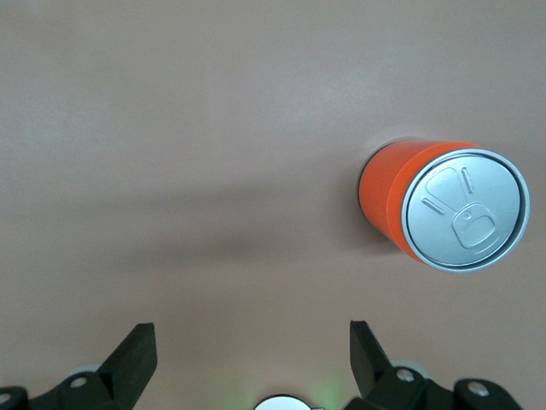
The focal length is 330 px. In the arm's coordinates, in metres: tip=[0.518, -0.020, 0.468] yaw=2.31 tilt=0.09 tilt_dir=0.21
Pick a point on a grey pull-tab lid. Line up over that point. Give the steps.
Grey pull-tab lid: pixel (465, 207)
Going straight down, the gripper lands at: (277, 190)
Error right in the picture ≈ 0.248 m
Error up in the picture ≈ 0.004 m
Picture right, in the arm's axes = (cos(yaw), sin(yaw)) = (cos(2.31), sin(2.31)) = (-0.674, 0.739)
Picture up, in the arm's axes = (-sin(yaw), cos(yaw)) = (-0.739, -0.674)
Move = error right * picture right + error up * picture up = 0.248 * (-0.674, 0.739) + 0.004 * (-0.739, -0.674) = (-0.170, 0.181) m
Goal = tip + move = (0.518, -0.020) + (-0.170, 0.181) = (0.348, 0.161) m
Distance to move = sqrt((-0.170)^2 + 0.181^2) = 0.248 m
Lined up before the move (within 0.02 m)? 0.248 >= 0.02, so no
